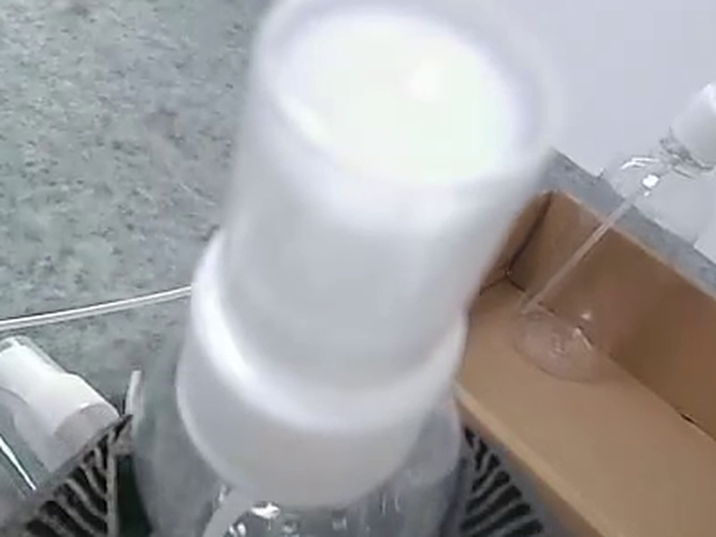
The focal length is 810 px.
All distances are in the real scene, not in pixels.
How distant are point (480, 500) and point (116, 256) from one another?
216 mm

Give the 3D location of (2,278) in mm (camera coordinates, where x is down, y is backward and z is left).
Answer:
(3, -268, 119)

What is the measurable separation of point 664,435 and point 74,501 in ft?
0.912

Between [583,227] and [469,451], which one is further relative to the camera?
[583,227]

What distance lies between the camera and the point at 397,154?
6.1 centimetres

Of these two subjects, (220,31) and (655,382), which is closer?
(655,382)

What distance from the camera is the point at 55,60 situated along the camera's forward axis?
1.249ft

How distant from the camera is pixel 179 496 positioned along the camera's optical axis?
0.105 metres

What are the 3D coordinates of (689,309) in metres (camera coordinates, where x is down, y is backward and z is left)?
(0.016, -0.331, -0.132)

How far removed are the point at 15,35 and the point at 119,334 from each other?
0.195 m

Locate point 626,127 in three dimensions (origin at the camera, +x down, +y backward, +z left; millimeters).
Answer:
(-83, -482, -156)

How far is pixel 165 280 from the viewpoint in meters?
0.294

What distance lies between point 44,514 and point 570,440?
9.50 inches

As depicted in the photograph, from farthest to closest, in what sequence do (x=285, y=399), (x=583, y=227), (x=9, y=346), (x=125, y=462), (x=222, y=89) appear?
(x=222, y=89)
(x=583, y=227)
(x=9, y=346)
(x=125, y=462)
(x=285, y=399)

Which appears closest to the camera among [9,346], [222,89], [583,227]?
[9,346]

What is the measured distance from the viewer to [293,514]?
10.1 centimetres

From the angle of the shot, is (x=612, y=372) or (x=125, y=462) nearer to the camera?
(x=125, y=462)

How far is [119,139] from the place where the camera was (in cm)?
35.1

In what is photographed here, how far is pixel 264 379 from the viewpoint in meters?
0.080

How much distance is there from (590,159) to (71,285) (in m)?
0.336

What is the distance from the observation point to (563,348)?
13.03 inches

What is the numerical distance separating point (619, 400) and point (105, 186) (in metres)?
0.224

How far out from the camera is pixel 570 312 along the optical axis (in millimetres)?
329
